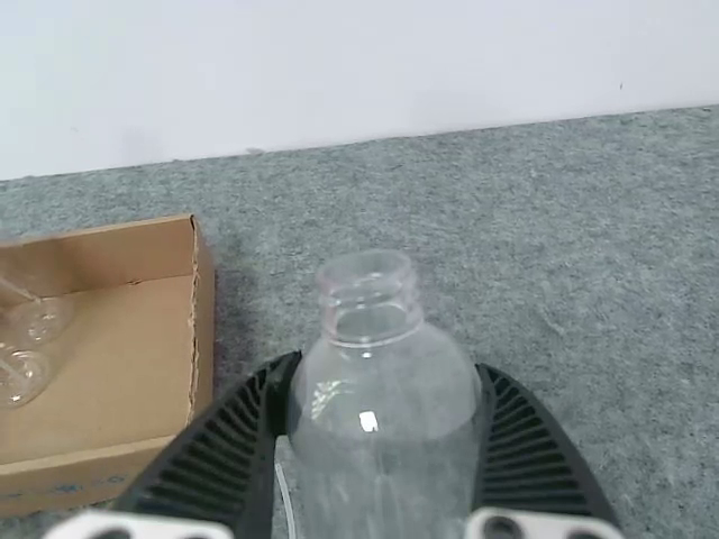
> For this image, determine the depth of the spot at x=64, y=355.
The spot at x=64, y=355 is at a depth of 326 mm.
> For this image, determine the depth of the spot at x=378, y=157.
The spot at x=378, y=157 is at a depth of 460 mm.
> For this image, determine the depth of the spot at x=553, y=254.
The spot at x=553, y=254 is at a depth of 376 mm.
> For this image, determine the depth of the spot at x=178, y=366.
The spot at x=178, y=366 is at a depth of 319 mm.
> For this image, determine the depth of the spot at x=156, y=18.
The spot at x=156, y=18 is at a depth of 380 mm.
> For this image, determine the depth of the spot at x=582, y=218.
The spot at x=582, y=218 is at a depth of 402 mm.
